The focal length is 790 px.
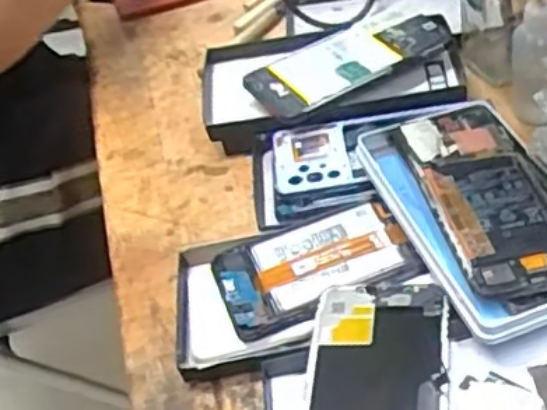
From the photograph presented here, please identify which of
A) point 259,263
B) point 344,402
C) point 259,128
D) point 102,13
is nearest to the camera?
point 344,402

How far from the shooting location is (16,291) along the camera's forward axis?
0.86 metres

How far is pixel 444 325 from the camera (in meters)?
0.42

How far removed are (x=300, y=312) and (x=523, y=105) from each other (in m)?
0.23

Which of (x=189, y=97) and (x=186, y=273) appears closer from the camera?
(x=186, y=273)

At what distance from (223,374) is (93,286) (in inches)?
18.84

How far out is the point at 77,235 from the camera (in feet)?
2.62

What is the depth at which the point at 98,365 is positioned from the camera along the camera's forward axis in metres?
0.96

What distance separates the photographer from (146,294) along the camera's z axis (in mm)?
512

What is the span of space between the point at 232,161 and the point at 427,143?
0.502 ft

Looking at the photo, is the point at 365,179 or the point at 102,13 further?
the point at 102,13

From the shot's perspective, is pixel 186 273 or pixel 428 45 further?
pixel 428 45

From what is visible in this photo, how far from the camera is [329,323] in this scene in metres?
0.44

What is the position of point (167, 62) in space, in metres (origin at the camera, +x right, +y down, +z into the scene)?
(-0.081, -0.114, 0.699)

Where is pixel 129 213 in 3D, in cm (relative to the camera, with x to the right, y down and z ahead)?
(-9.3, 0.8, 57.0)

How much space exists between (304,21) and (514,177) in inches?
11.74

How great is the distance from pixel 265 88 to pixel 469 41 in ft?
0.56

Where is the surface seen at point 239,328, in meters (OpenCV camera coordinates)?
(-0.017, 0.069, 0.452)

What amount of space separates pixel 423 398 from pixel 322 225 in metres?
0.14

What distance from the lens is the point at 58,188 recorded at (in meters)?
0.77

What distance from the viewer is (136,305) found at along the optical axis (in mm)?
506

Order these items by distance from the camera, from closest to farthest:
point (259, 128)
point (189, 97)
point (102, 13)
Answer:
point (259, 128) → point (189, 97) → point (102, 13)

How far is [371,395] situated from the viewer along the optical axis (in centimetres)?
40.5
